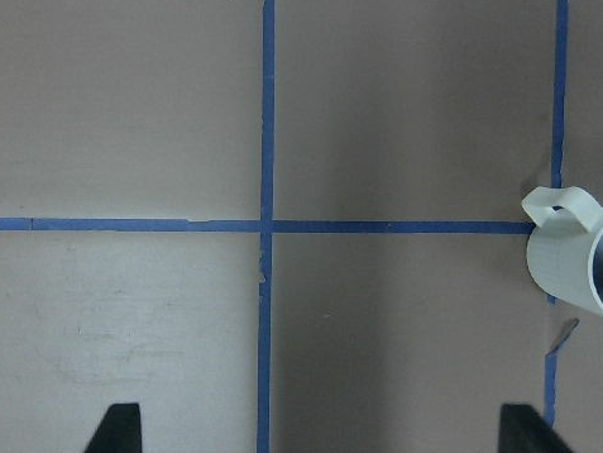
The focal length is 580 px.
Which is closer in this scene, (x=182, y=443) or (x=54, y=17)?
(x=54, y=17)

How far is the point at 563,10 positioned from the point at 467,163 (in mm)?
149

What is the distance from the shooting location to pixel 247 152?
0.475 m

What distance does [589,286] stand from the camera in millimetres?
405

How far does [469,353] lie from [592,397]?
0.114 meters

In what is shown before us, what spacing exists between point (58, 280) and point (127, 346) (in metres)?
0.078

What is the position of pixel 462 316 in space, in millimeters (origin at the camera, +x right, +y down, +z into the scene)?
(134, 75, 500)

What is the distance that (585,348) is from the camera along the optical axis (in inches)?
20.14

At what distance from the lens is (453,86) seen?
485mm

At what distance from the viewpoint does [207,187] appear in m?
0.475

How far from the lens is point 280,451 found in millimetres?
496

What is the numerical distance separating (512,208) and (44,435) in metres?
0.432

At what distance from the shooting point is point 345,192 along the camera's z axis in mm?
485

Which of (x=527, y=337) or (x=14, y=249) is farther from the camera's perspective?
(x=527, y=337)

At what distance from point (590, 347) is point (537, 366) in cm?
4.8

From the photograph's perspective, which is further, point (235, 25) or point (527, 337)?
point (527, 337)

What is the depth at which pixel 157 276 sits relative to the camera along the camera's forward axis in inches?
18.78

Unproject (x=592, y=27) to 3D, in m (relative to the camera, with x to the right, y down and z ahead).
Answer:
(0.241, -0.165, 0.491)

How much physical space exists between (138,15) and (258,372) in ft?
1.010

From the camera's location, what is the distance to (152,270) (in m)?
0.476

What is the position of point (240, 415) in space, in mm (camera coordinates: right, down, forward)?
(-51, 157, 491)
